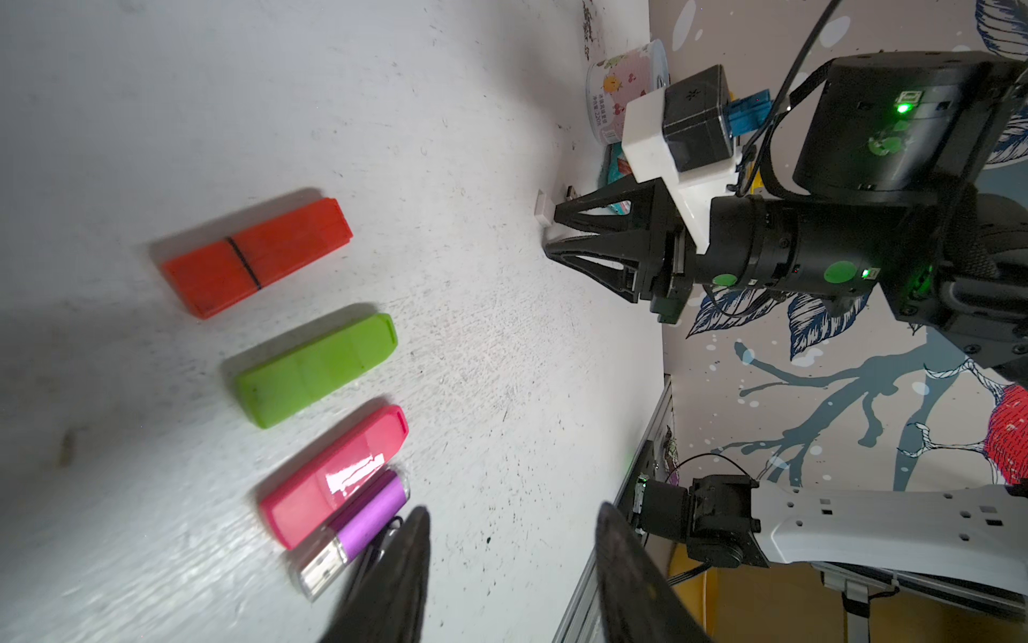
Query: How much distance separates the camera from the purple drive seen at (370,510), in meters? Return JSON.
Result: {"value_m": 0.147}
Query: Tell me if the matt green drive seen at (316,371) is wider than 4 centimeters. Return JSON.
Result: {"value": false}
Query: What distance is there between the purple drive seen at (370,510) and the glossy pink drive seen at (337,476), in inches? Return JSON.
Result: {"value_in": 0.9}
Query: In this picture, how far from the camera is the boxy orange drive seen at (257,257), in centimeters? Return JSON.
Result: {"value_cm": 11.1}
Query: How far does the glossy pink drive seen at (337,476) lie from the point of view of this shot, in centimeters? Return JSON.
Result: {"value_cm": 13.4}
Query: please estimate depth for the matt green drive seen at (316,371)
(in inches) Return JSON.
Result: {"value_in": 5.0}
